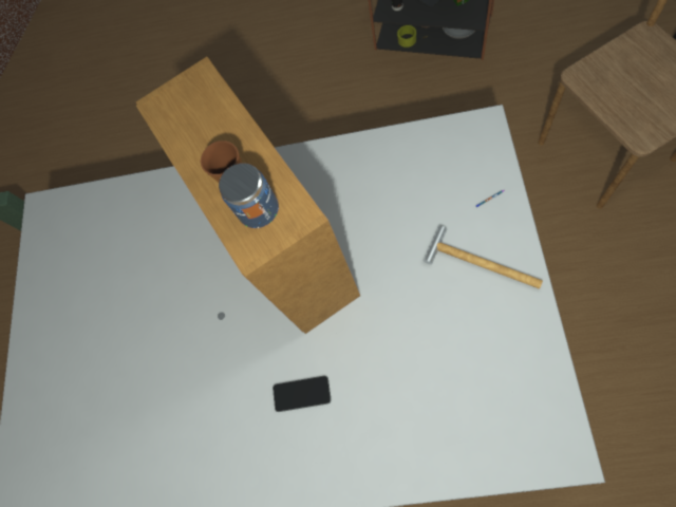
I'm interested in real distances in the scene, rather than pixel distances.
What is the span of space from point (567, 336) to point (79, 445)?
1.736 meters

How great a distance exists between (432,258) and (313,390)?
47.6 cm

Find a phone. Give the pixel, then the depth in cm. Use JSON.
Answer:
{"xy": [301, 393], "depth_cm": 140.0}

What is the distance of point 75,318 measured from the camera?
1.587 meters

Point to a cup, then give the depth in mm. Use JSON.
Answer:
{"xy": [219, 158], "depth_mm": 1024}

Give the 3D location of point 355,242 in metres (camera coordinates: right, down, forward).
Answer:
(0.050, -0.032, 1.532)

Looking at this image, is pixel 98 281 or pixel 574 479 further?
pixel 98 281

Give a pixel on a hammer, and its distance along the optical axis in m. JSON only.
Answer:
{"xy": [475, 260], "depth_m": 1.434}

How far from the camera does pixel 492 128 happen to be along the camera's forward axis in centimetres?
158.9

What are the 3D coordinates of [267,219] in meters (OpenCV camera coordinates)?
(-0.129, -0.063, 0.984)

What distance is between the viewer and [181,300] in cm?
155.4

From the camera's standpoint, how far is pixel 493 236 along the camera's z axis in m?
1.475

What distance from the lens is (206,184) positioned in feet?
3.474

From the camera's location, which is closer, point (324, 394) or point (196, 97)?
point (196, 97)

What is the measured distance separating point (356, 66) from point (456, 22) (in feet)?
1.725

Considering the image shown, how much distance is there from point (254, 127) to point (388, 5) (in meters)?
1.774

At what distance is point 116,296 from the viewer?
1.591 metres

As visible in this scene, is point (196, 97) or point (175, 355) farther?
point (175, 355)

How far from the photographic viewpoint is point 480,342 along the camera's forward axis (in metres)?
1.382

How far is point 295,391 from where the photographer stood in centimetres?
140.5

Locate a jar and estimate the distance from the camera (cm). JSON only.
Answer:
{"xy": [248, 195], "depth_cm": 90.3}
